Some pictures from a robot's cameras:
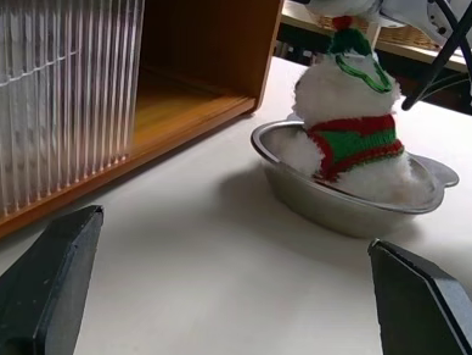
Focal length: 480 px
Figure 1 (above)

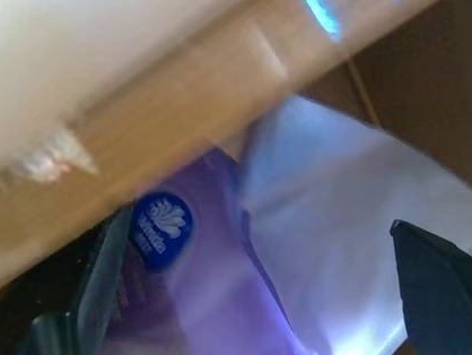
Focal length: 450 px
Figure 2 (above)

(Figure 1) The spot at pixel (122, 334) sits 227 mm from the camera.
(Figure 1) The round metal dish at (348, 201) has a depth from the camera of 325 mm.
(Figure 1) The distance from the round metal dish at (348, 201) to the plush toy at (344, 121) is 55 mm.
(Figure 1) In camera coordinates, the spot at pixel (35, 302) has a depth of 69 mm.
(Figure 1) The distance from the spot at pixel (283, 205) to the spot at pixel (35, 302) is 312 mm.
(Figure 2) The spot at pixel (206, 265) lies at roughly 118 mm from the camera.
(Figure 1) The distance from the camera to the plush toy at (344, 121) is 338 mm.
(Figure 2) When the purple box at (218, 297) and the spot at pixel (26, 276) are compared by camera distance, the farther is the purple box at (218, 297).
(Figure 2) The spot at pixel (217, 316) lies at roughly 109 mm from the camera.
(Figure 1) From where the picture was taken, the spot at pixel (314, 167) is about 340 mm away.
